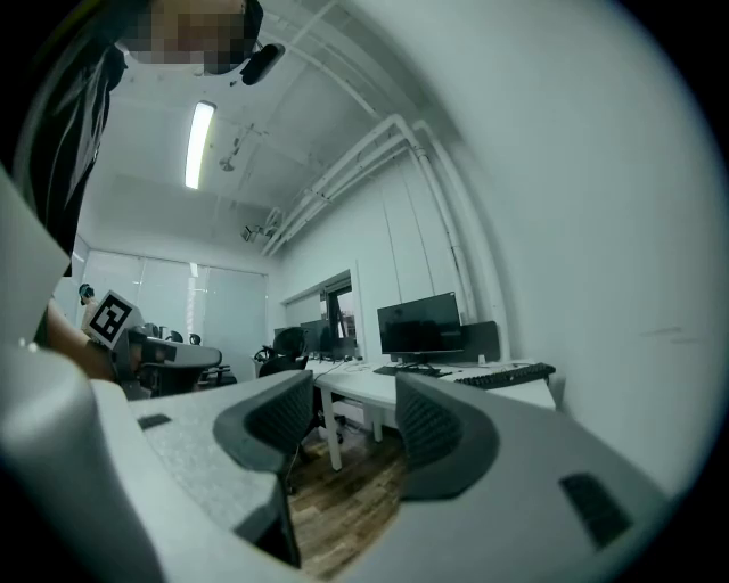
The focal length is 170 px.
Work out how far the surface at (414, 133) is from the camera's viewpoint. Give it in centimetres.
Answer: 132.8 cm
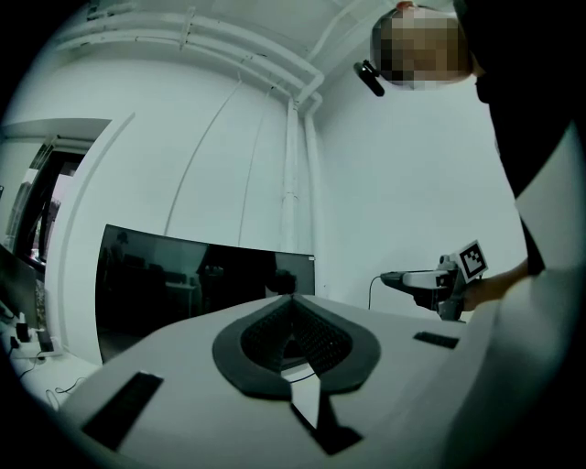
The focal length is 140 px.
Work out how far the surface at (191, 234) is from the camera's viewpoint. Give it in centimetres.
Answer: 47.8 cm
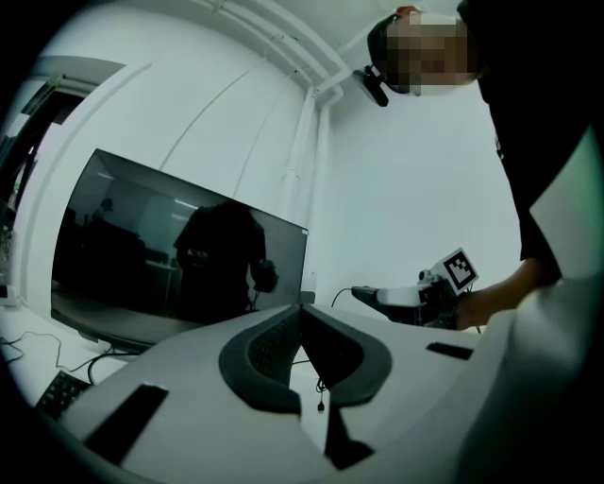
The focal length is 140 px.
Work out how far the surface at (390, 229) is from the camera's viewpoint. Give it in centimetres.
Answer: 73.6 cm
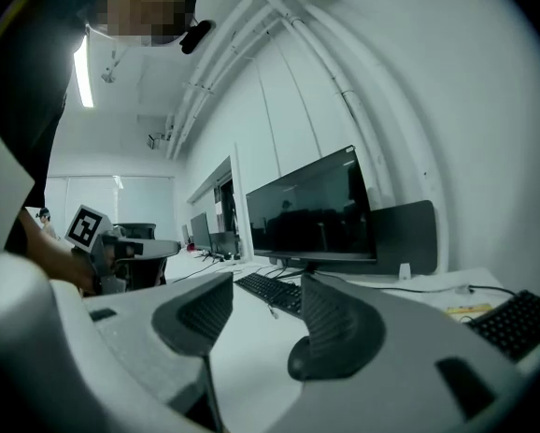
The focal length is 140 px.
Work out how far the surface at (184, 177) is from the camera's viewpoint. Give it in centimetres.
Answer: 289.0 cm
